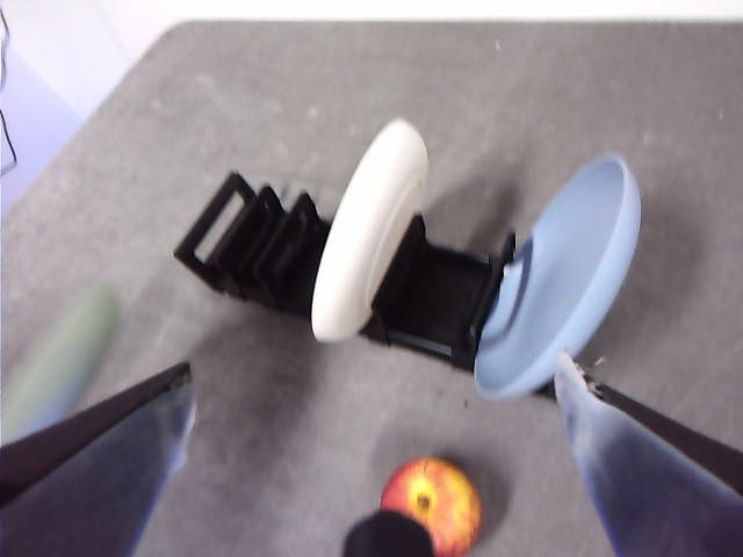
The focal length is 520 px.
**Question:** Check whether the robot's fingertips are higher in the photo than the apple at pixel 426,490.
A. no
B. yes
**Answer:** B

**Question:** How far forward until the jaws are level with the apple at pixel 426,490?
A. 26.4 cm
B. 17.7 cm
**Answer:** B

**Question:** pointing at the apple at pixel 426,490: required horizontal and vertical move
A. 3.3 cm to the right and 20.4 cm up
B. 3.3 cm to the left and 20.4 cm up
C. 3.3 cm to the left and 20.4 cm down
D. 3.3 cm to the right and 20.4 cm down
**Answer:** D

